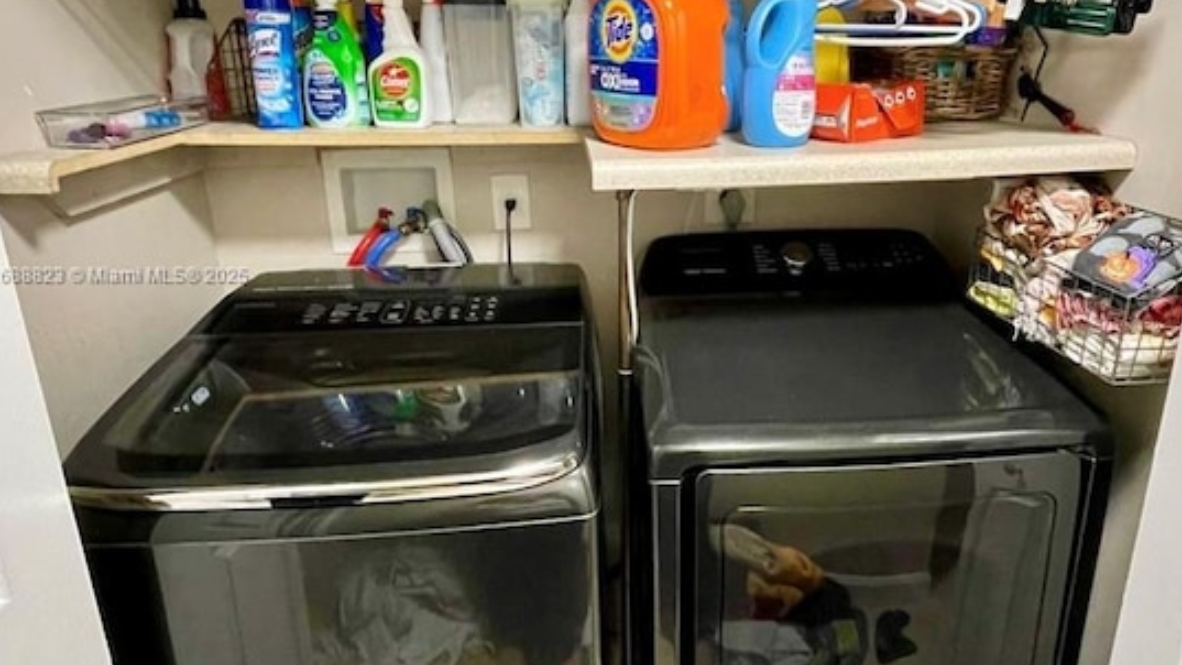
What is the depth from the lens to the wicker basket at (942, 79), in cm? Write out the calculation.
Opposite edges: (852, 81), (1012, 70)
True span across the view ≈ 28.3 cm
Apparent span = √((1012 - 852)² + (81 - 70)²) = 160 px
Focal length ≈ 800 px
Depth = focal length × true span / apparent span = 800 × 28.3 / 160 = 141.5 cm
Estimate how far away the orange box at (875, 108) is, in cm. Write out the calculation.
Opposite edges: (814, 114), (925, 111)
True span across the view ≈ 17.4 cm
Apparent span = √((925 - 814)² + (114 - 111)²) = 111 px
Depth = focal length × true span / apparent span = 800 × 17.4 / 111 = 125.4 cm
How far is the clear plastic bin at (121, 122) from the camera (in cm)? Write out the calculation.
Opposite edges: (41, 135), (205, 110)
True span across the view ≈ 25.1 cm
Apparent span = √((205 - 41)² + (135 - 110)²) = 166 px
Depth = focal length × true span / apparent span = 800 × 25.1 / 166 = 121.0 cm
